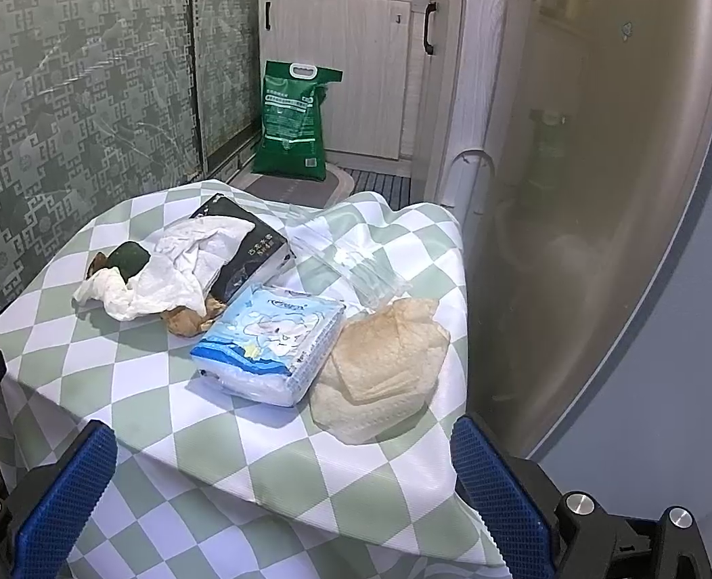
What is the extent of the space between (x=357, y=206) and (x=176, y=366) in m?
0.181

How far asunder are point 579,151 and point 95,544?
1.268ft

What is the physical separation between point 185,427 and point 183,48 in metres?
1.032

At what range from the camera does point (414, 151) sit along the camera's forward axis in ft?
4.604

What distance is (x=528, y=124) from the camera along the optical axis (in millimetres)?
352

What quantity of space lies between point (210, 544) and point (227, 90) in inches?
54.78

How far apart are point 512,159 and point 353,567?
40.6cm

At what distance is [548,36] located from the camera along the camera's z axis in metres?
0.272

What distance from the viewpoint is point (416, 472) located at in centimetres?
16.1

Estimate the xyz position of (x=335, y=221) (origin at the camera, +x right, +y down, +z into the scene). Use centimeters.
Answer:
(-1.4, -4.8, 29.2)

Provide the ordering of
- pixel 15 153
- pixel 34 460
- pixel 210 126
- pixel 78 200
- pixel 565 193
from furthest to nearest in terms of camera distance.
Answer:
pixel 210 126 → pixel 78 200 → pixel 15 153 → pixel 565 193 → pixel 34 460

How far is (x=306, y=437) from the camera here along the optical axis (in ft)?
0.556

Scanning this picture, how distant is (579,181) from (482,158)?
1.172ft

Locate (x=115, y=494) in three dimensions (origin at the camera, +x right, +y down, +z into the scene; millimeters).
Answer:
(-121, 108, 170)

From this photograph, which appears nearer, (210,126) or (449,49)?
(449,49)

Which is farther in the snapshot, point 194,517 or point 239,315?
point 239,315

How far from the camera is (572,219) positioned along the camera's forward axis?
0.817 feet

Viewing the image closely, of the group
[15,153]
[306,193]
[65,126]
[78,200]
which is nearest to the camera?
[15,153]

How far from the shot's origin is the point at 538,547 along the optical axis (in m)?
0.064

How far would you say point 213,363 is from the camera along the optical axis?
17.9 cm

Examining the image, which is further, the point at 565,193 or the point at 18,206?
the point at 18,206

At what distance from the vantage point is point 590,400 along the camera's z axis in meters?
0.236

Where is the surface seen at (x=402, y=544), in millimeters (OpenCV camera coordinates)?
(23, 102, 145)
